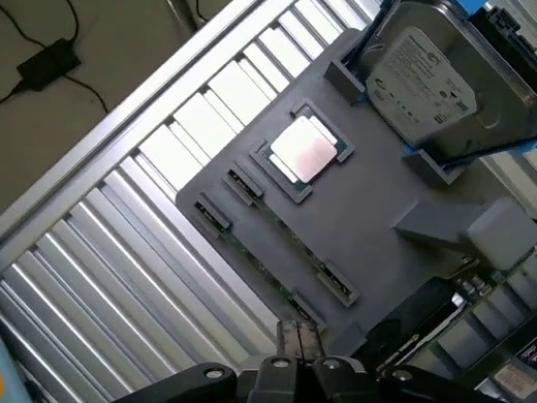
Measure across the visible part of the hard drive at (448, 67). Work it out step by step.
Actual size ≈ 9.7 cm
Endpoints: (392, 6), (514, 140)
Apparent size = sqrt((514 - 392)^2 + (140 - 6)^2) = 181 px
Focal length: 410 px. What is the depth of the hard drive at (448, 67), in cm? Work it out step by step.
Distance from the camera = focal length * actual size / apparent size = 410 * 9.7 / 181 = 22.0 cm
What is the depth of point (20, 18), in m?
1.176
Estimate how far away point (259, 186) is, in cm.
32.7
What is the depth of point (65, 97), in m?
1.182
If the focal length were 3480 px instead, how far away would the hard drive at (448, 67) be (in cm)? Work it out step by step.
Distance from the camera = focal length * actual size / apparent size = 3480 * 9.7 / 181 = 186.5 cm
